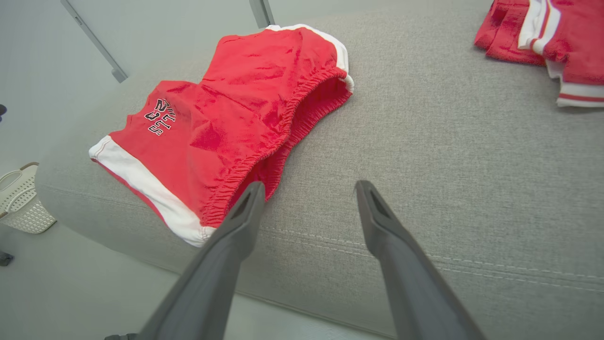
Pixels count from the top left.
<question>closer to camera: the surface at (466, 118) or the surface at (379, 223)?</question>
<answer>surface at (379, 223)</answer>
<question>Find the depth of the shorts @ (236, 114). Use centimetres. Just the number. Answer "missing" if you can't see it.</question>
<answer>25.8</answer>
<question>Depth reading at the surface at (119, 146)? Use centimetres. Just the number.</question>
<answer>31.0</answer>
